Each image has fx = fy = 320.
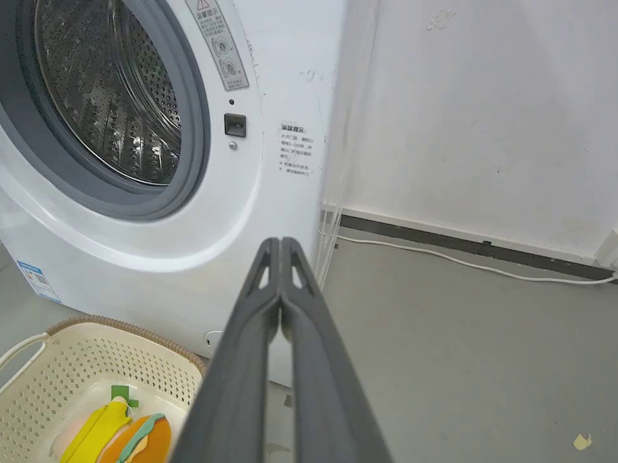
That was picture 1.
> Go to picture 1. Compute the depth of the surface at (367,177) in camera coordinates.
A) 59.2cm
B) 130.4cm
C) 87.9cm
C)
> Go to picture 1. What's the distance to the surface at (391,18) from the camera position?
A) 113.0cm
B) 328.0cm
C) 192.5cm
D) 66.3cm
D)
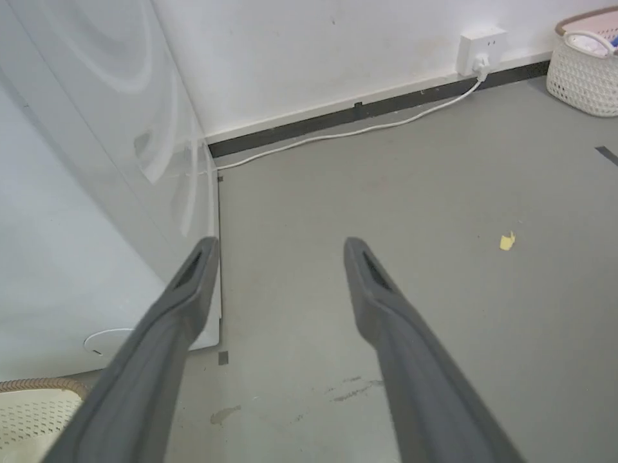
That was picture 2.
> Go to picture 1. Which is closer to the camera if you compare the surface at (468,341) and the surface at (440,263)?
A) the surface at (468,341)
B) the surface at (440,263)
A)
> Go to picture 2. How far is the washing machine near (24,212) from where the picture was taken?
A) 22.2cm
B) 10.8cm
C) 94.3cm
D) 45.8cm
A)
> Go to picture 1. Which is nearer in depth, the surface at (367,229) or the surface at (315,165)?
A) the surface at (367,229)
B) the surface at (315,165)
B)
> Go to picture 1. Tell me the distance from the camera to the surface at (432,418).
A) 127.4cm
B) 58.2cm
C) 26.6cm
B)
